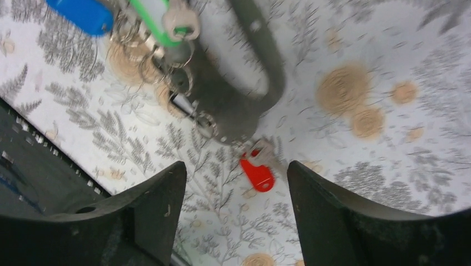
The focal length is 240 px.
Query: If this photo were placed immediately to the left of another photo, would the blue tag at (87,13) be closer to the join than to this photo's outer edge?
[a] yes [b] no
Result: [b] no
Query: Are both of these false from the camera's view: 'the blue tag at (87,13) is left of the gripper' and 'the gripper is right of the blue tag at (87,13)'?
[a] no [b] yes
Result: [a] no
